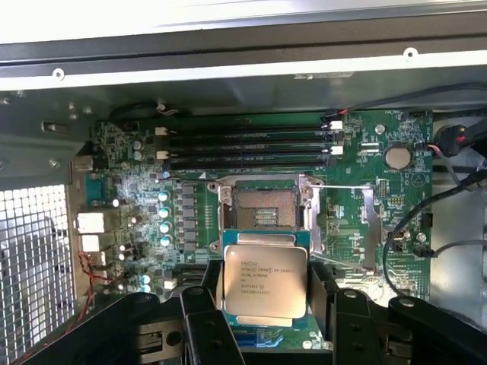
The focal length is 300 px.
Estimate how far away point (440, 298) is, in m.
0.28
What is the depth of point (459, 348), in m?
0.08
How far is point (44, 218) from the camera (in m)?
0.30
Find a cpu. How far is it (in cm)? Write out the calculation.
Position in the image: (264, 281)
Edge pixels: (260, 325), (264, 234)
Apparent span = sqrt((264 - 260)^2 + (325 - 234)^2) = 91 px
Physical span: about 4.3 cm
Depth = focal length * physical span / apparent span = 300 * 4.3 / 91 = 14.2 cm
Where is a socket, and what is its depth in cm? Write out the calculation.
Position in the image: (264, 209)
Edge pixels: (218, 211), (317, 213)
Apparent span = sqrt((317 - 218)^2 + (213 - 211)^2) = 99 px
Physical span: about 8.8 cm
Depth = focal length * physical span / apparent span = 300 * 8.8 / 99 = 26.7 cm
